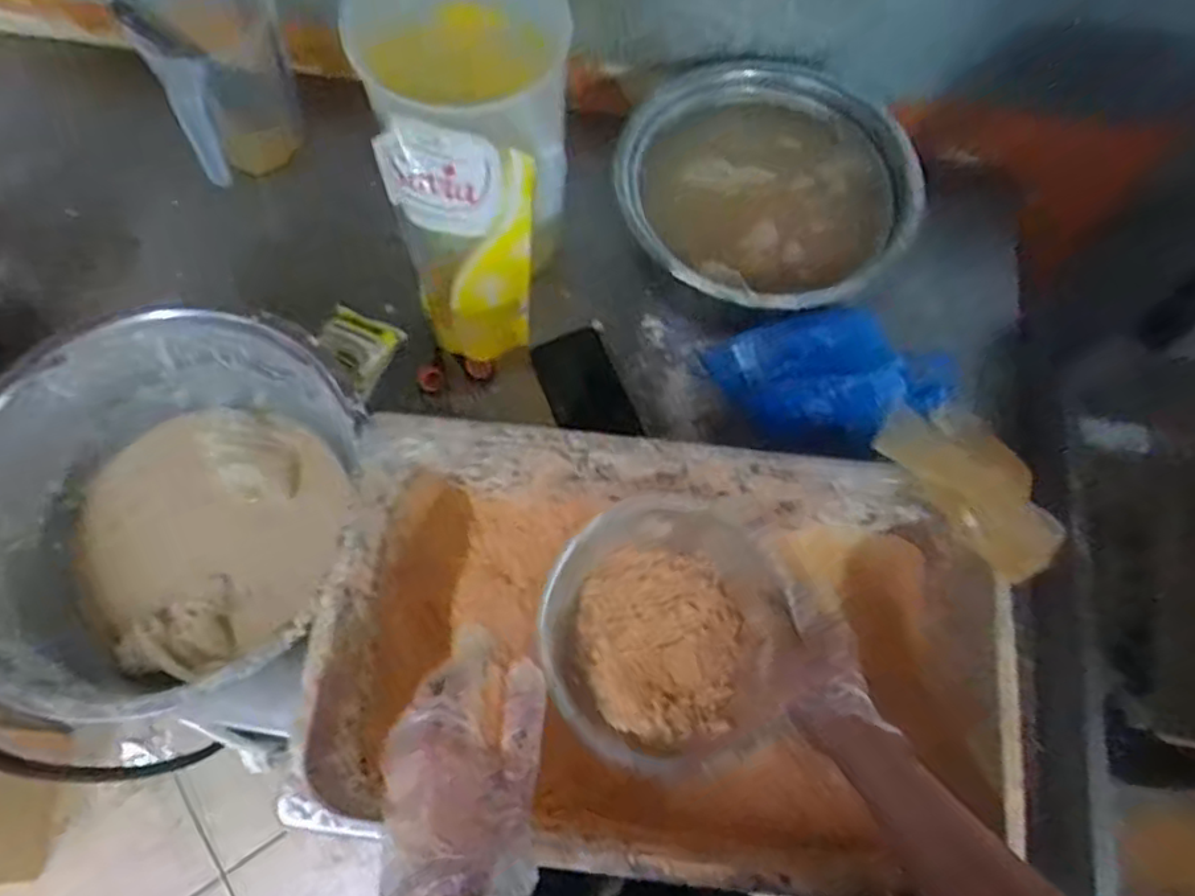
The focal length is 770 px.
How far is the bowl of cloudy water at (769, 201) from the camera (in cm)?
82.5
